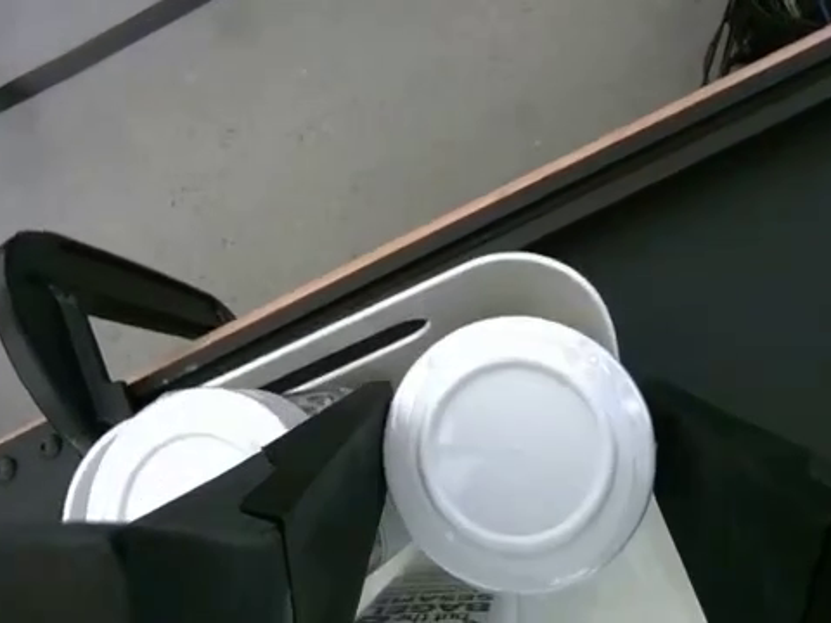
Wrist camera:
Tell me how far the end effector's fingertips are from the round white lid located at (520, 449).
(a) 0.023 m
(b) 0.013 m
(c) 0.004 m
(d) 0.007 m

a

